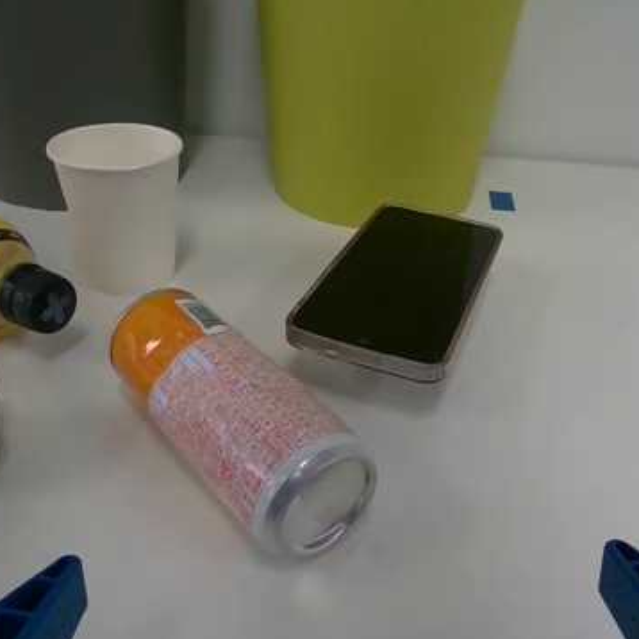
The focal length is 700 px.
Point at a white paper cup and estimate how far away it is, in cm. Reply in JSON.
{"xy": [122, 195], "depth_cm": 36.8}
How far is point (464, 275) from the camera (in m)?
0.377
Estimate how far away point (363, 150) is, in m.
0.468
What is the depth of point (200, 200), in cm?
52.8
